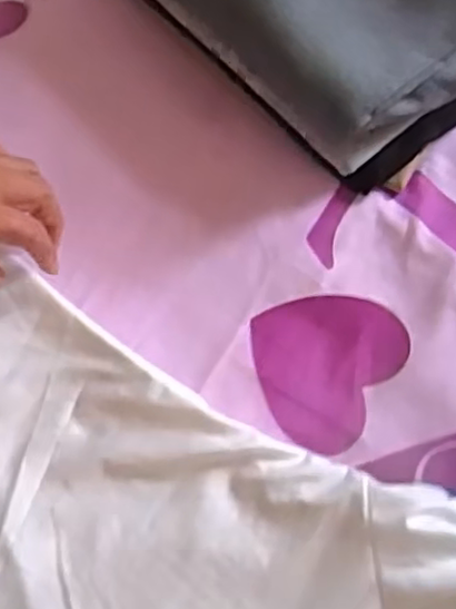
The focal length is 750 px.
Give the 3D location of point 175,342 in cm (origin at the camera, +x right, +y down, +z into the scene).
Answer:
(-3.7, 2.5, 54.2)

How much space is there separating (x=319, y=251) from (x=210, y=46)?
175mm

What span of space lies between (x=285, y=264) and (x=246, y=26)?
17.5 centimetres

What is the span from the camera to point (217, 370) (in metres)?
0.53

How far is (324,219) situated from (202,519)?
8.70 inches

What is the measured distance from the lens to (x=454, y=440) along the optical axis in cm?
52.2

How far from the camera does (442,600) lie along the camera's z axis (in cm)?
48.8

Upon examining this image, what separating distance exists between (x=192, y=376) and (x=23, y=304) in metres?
0.13

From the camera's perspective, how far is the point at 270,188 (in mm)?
560

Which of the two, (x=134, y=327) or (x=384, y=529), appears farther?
(x=134, y=327)

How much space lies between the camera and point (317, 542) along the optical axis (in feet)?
1.64

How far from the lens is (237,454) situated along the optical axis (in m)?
0.52

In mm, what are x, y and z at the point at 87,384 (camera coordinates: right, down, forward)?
(-96, 53, 536)

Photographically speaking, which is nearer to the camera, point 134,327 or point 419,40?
point 419,40

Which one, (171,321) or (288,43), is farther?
(171,321)

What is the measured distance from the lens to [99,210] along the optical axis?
58.2cm

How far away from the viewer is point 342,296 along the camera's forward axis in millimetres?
543

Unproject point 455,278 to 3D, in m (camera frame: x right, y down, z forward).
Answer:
(0.165, -0.019, 0.536)

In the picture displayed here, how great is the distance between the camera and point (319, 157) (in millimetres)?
552

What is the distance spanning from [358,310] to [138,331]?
0.16 meters

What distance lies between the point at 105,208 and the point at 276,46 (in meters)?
0.18
